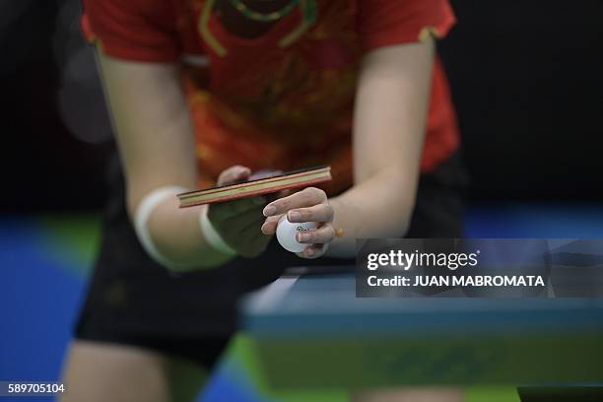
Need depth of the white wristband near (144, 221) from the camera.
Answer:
1.58 metres
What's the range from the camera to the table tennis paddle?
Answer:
1.30 metres
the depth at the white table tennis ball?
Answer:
1.29 metres
